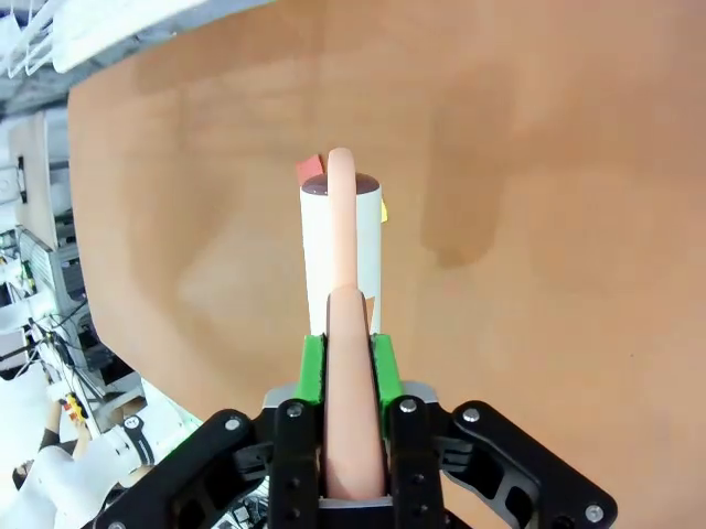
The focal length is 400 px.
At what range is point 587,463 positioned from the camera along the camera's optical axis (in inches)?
10.63

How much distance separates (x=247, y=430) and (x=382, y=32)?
31.0cm

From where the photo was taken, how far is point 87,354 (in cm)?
160.1

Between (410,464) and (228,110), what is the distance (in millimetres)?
422

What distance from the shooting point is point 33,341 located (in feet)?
6.534

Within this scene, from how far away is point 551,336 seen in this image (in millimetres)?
272

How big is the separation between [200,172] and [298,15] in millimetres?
230

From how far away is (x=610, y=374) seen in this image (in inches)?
9.78

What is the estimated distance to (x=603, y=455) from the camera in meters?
0.260

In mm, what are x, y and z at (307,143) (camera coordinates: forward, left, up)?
(361, 44, 121)

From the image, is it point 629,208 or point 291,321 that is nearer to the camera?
point 629,208

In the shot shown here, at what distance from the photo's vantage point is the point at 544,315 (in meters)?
0.272

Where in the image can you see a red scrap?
(309, 170)

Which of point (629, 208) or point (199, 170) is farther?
point (199, 170)

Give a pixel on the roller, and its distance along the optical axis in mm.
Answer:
(343, 255), 169 mm

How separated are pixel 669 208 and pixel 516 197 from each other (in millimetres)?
112

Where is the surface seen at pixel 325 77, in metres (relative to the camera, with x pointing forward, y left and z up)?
(0.332, 0.025, 0.176)

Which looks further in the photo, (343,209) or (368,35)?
(368,35)

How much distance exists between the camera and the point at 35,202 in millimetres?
1474
